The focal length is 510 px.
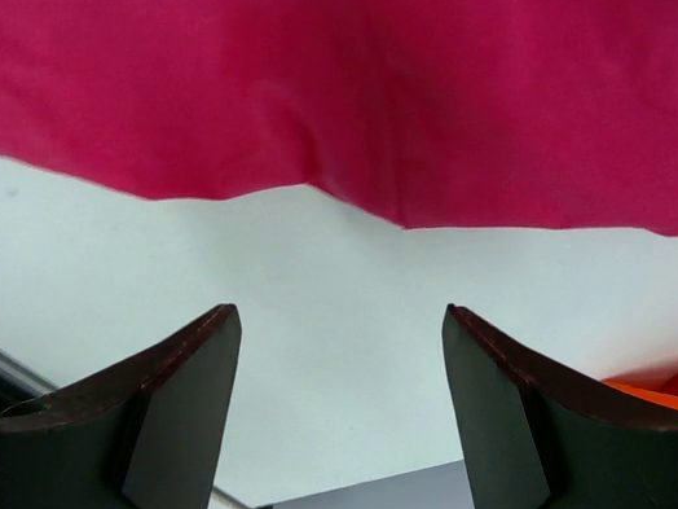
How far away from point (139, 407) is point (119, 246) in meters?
0.178

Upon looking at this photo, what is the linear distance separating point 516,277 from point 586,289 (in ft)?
0.147

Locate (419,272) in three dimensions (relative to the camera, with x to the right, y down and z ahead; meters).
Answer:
(0.042, 0.009, 0.263)

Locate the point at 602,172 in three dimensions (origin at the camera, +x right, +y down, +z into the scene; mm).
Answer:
(110, -34, 211)

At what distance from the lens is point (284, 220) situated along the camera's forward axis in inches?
9.13

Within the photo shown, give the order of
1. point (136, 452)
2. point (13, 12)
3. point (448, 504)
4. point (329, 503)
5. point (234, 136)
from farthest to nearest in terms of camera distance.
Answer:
point (329, 503)
point (448, 504)
point (234, 136)
point (13, 12)
point (136, 452)

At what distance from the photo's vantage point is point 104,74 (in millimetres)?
170

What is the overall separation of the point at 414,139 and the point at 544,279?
12.8cm

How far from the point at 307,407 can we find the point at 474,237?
18.1cm

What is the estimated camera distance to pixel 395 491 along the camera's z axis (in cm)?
49.8

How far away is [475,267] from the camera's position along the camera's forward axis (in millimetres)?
263

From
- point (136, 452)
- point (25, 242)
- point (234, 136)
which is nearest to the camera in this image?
point (136, 452)

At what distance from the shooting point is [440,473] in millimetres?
491

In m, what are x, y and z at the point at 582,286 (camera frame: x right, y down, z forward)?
(0.135, 0.018, 0.281)

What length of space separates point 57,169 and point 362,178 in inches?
4.62

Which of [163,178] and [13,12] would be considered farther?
[163,178]

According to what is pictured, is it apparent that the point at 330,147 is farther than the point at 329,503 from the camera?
No

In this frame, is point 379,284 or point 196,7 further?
point 379,284

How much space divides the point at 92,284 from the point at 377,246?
0.470ft

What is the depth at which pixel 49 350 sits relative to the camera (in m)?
0.291

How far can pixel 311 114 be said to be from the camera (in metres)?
0.184

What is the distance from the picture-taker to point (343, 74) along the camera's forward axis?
0.175m

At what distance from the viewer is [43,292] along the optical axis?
25.5 centimetres
